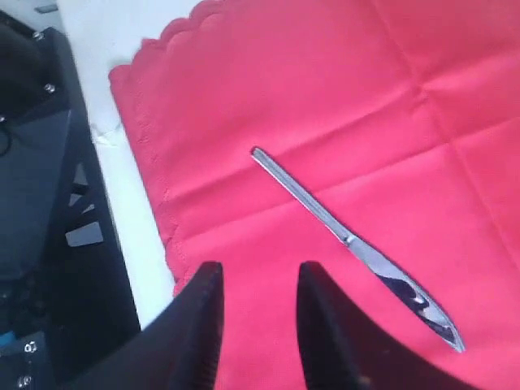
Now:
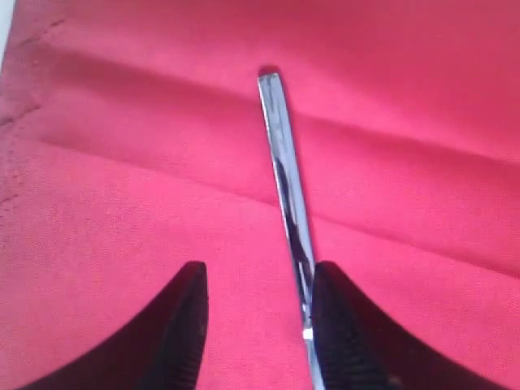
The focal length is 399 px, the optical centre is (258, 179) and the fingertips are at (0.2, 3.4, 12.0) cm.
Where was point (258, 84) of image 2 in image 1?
[252, 157]
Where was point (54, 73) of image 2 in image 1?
[175, 209]
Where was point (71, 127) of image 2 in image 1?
[193, 225]
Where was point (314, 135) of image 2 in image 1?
[289, 158]
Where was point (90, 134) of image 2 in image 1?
[202, 223]
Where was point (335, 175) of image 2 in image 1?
[309, 168]
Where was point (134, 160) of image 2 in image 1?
[225, 221]
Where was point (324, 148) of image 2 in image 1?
[296, 160]
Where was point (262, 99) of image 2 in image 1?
[257, 161]
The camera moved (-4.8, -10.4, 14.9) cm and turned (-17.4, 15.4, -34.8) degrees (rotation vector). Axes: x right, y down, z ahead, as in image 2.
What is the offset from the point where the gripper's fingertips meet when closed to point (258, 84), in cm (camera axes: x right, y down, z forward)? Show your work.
Same point in image 1: (252, 157)
Lens distortion: small
Corrected for the turn = (252, 157) rotated by (17.4, -15.4, 34.8) degrees = (198, 0)
Disparity in y = 0 - 84 = -84 px
Pixels from centre = 0 - 179 = -179 px
Depth = (focal length · move down - pixels from centre · move ahead) / disparity = (399 · (-10.4) - (-179) · 14.9) / (-84) = (-4149.6 - (-2667.1)) / (-84) = -1482.5 / (-84) = 17.6 cm
Right of the camera = (x - centre x) · depth / focal length = (258 - 258) · 17.6 / 399 = 0.0 cm
Down from the camera = (y - centre y) · depth / focal length = (84 - 179) · 17.6 / 399 = -4.2 cm
Offset = (right, down, depth) - fingertips = (0.0, -4.2, 17.6) - (0.2, 3.4, 12.0) = (-0.2, -7.6, 5.6) cm
Between the fingers? no
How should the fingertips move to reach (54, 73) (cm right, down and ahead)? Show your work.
Same point in image 1: (175, 209)
Lens distortion: small
Corrected for the turn = (175, 209) rotated by (17.4, -15.4, 34.8) degrees = (90, -7)
Disparity in y = -7 - 73 = -80 px
Pixels from centre = -7 - 179 = -186 px
Depth = (focal length · move down - pixels from centre · move ahead) / disparity = (399 · (-10.4) - (-186) · 14.9) / (-80) = (-4149.6 - (-2771.4)) / (-80) = -1378.2 / (-80) = 17.2 cm
Right of the camera = (x - centre x) · depth / focal length = (54 - 258) · 17.2 / 399 = -8.8 cm
Down from the camera = (y - centre y) · depth / focal length = (73 - 179) · 17.2 / 399 = -4.6 cm
Offset = (right, down, depth) - fingertips = (-8.8, -4.6, 17.2) - (0.2, 3.4, 12.0) = (-9.0, -8.0, 5.2) cm
Between the fingers? no
